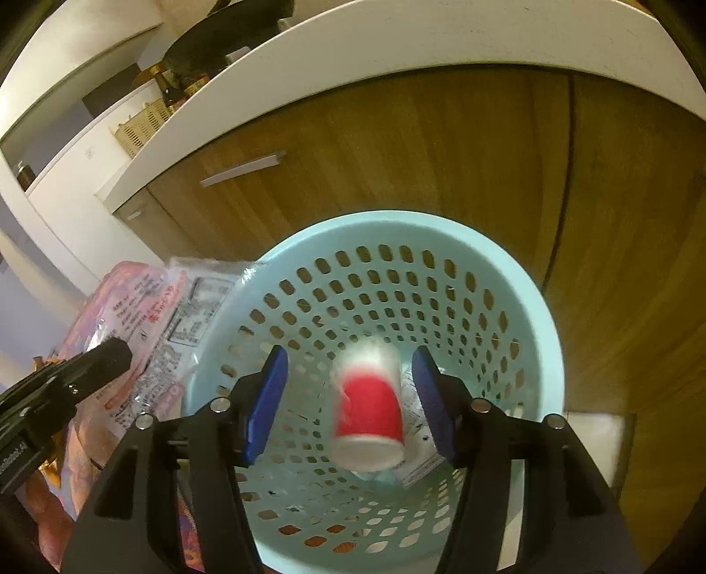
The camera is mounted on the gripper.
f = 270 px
Query: What's the depth of point (242, 191) in this frame? Round it. Spell it out.
Result: Twenty-nine centimetres
Query: Tell which is farther away: point (163, 160) or point (414, 118).
Result: Point (163, 160)
Query: i need the depth for point (453, 319)
Round it. Spell it out.
Result: Twenty-five centimetres
Query: Depth-wise, which is further back, point (295, 284) or point (186, 246)?
Result: Point (186, 246)
Query: Point (414, 118) and point (242, 191): distance? Round it. Spell it out.
Result: Twenty-two centimetres
Query: How far off is point (401, 142) from whoever took this picture? Round it. Spell it out.
Result: Seventeen centimetres
Query: Measure how far point (186, 246) and point (453, 319) are from each other. Round it. Spell it out.
Result: Fifty-six centimetres
